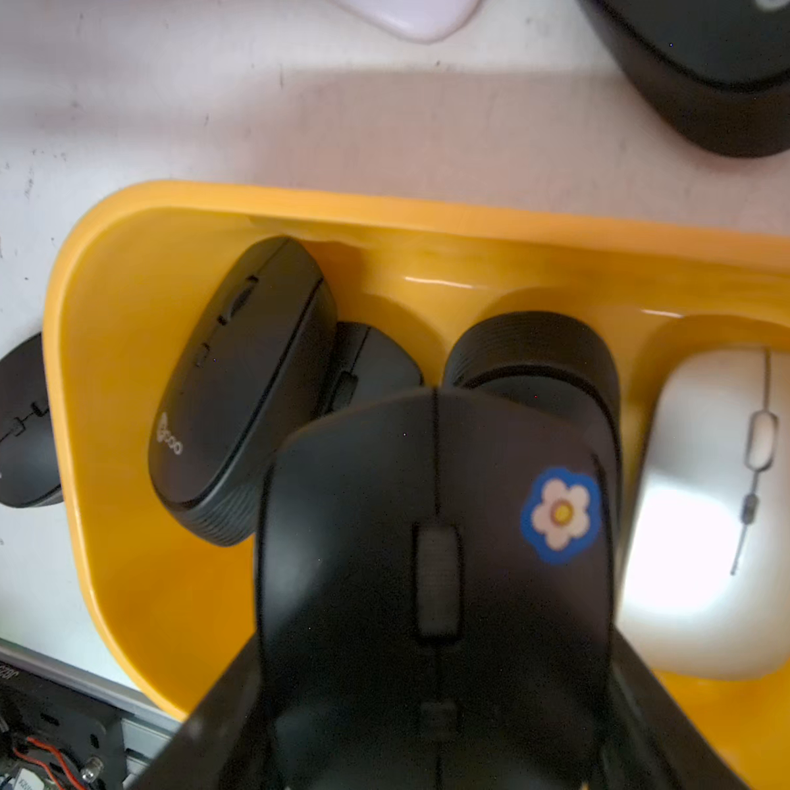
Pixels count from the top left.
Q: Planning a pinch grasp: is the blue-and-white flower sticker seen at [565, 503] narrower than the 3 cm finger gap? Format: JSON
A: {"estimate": true}
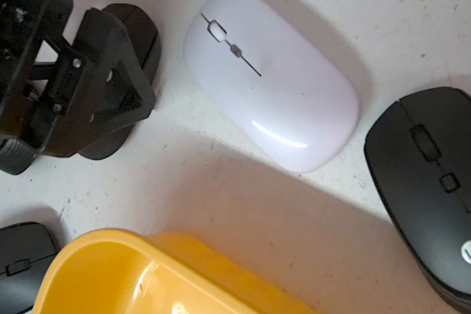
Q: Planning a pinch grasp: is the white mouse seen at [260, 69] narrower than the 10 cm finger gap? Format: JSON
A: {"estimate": true}
